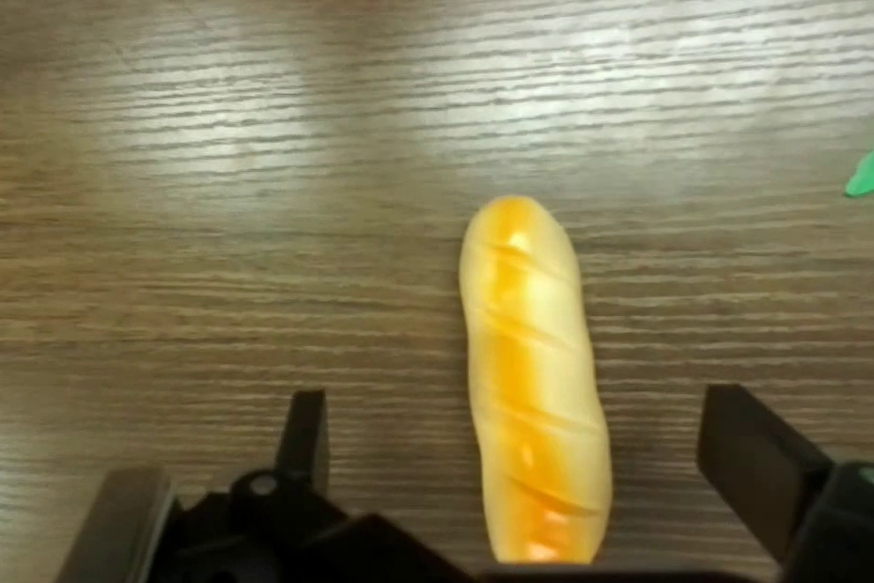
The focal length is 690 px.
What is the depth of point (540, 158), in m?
0.20
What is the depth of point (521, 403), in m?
0.18
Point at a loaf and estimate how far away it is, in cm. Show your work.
Pixel: (533, 377)
Edges: (468, 391), (595, 373)
Apparent size = √((595 − 468)² + (391 − 373)²) = 128 px
True size ≈ 3.5 cm
Depth = focal length × true size / apparent size = 690 × 3.5 / 128 = 18.9 cm
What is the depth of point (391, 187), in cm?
20.6
